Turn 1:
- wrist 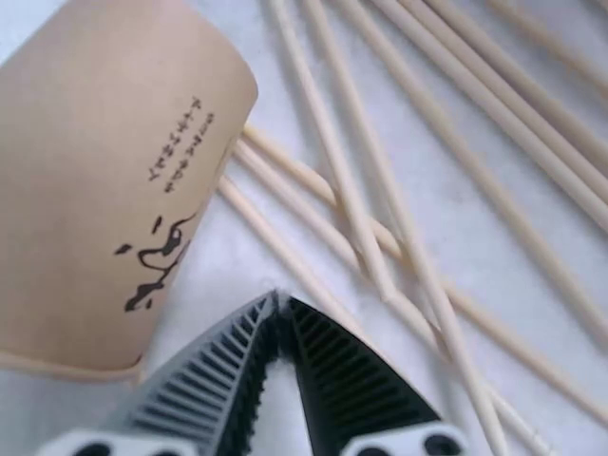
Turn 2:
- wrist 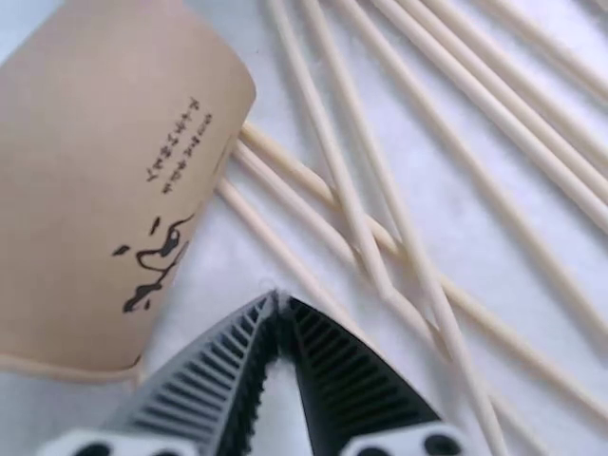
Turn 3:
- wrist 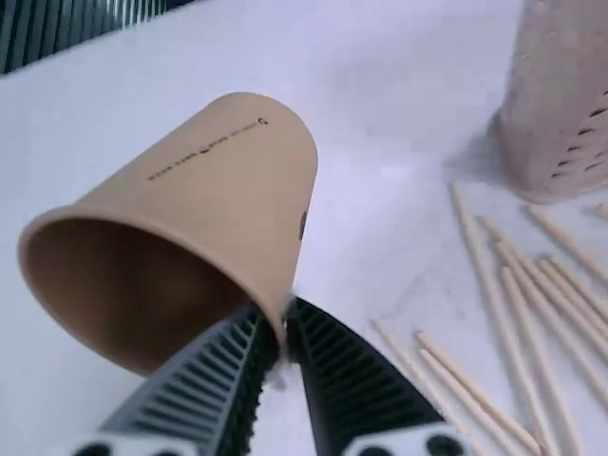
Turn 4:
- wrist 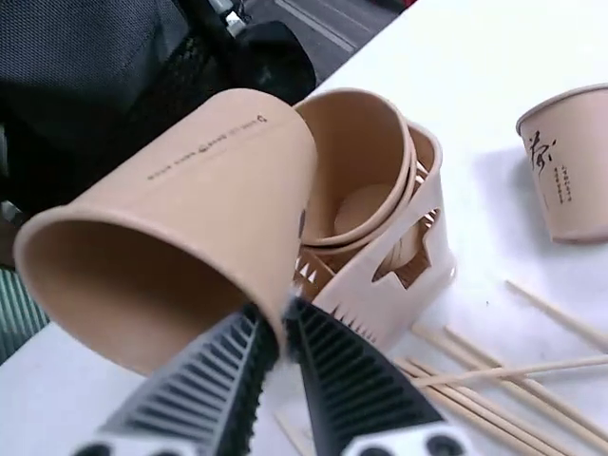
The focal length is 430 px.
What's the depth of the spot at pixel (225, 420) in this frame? 0.088 m
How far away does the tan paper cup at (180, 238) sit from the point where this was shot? 0.102 m
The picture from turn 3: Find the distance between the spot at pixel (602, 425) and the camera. 0.207 m
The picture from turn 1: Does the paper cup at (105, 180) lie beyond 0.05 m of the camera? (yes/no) yes
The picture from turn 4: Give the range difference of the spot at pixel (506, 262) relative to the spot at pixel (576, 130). 0.039 m
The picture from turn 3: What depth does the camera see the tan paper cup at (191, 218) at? 0.106 m
